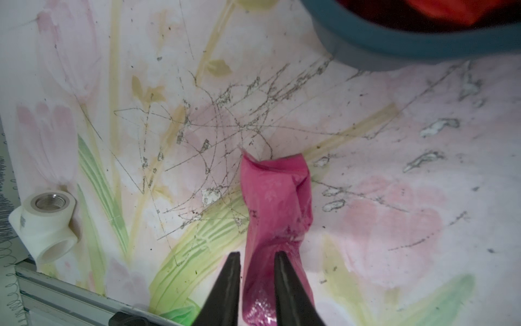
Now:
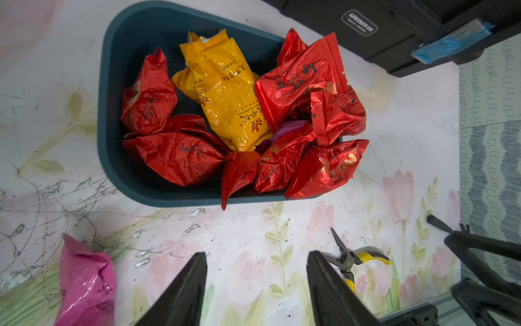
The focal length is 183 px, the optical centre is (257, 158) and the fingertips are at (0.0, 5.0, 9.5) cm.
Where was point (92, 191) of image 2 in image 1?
[262, 97]
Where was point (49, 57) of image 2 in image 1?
out of view
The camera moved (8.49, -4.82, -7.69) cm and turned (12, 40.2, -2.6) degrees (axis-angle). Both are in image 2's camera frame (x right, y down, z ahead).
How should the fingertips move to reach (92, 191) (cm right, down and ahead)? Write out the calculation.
Same point in image 1: (262, 97)
Lens distortion: small, but non-square pixels can throw off triangulation
Estimated depth ≈ 18.5 cm
Right of the camera ≈ -16.7 cm
Down from the camera ≈ 3.1 cm
From the fingertips = (right, down, depth) − fingertips = (-16.7, 3.1, 18.5) − (0.0, 5.0, 9.5) = (-16.7, -1.9, 9.0) cm
Between the fingers? no
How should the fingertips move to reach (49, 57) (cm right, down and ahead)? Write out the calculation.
Same point in image 1: out of view, so can't triangulate
Estimated depth ≈ 17.6 cm
Right of the camera ≈ -20.1 cm
Down from the camera ≈ -9.2 cm
From the fingertips = (right, down, depth) − fingertips = (-20.1, -9.2, 17.6) − (0.0, 5.0, 9.5) = (-20.1, -14.2, 8.1) cm
Between the fingers? no
